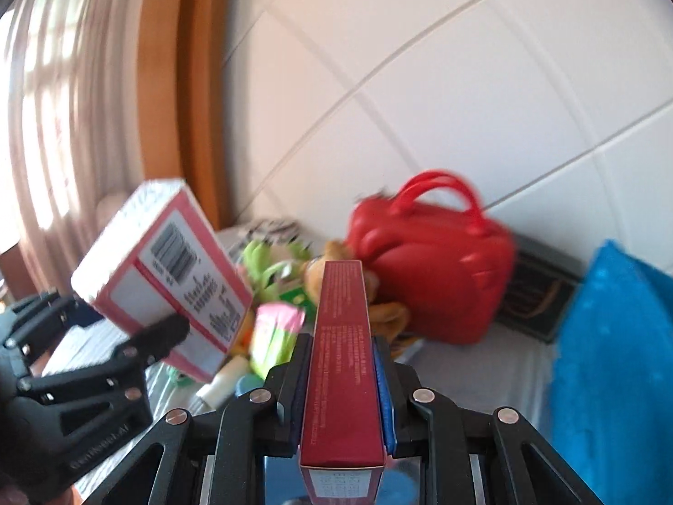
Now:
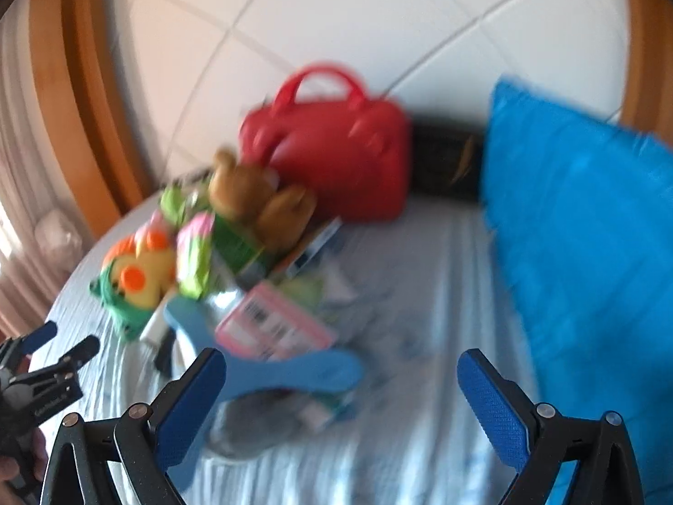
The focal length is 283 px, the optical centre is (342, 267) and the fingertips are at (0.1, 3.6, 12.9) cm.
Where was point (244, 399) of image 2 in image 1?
[306, 502]
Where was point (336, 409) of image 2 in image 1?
out of view
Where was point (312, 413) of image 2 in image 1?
out of view
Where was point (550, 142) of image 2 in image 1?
[639, 341]
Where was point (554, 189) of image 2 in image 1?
[627, 384]
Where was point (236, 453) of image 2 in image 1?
out of view
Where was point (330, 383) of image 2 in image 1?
[385, 501]
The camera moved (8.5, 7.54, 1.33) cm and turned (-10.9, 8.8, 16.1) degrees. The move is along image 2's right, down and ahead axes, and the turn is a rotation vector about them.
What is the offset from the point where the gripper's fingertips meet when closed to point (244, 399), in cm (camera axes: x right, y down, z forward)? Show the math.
In image 1: (306, 502)
Lens distortion: too large to triangulate
Depth by eye ≈ 24.2 cm
Right of the camera ≈ -9.5 cm
Down from the camera ≈ 12.8 cm
Offset = (right, down, depth) - fingertips = (-9.5, 12.8, 24.2) - (0.1, 3.6, 12.9) = (-9.6, 9.2, 11.3) cm
If I closed now, would that point be between the fingertips? no
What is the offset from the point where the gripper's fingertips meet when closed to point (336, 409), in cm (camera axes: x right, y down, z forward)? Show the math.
In image 1: out of view, so can't triangulate
Depth by eye ≈ 27.4 cm
Right of the camera ≈ -0.7 cm
Down from the camera ≈ 15.2 cm
Offset = (right, down, depth) - fingertips = (-0.7, 15.2, 27.4) - (0.1, 3.6, 12.9) = (-0.8, 11.6, 14.5) cm
If I closed now, would that point be between the fingertips? no
